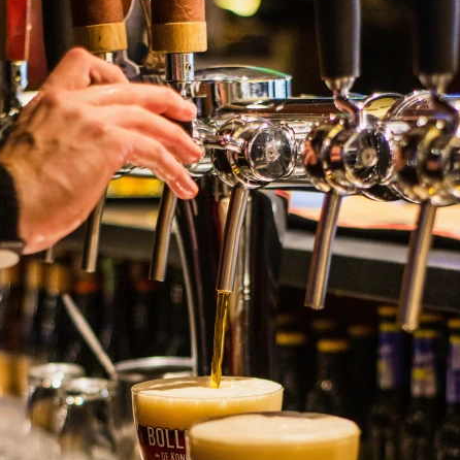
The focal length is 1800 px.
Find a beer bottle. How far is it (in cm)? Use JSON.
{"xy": [457, 447], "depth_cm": 166.6}
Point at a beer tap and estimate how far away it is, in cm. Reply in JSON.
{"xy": [245, 173], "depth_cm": 108.1}
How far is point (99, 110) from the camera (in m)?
1.08
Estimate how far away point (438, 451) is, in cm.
168.8
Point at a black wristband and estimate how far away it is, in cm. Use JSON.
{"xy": [1, 227], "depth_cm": 105.6}
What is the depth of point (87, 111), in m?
1.08
